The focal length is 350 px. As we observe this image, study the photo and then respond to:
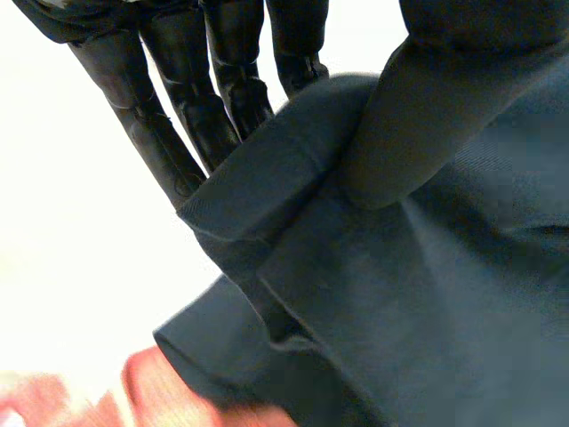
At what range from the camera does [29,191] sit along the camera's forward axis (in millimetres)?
507

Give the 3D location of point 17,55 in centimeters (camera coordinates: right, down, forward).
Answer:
(-36.6, -22.0, 47.3)

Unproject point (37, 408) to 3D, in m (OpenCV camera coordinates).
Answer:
(-0.214, 0.166, 0.299)

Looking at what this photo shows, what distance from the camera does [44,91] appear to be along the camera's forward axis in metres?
0.50

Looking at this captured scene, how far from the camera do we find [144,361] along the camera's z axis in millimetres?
265

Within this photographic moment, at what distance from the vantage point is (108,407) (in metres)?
0.24

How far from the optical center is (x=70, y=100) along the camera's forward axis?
0.52 m

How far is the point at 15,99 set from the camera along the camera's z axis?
48.0cm

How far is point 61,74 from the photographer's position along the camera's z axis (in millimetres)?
504

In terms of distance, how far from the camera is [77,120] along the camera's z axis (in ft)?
1.72

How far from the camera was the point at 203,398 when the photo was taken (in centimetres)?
23.3
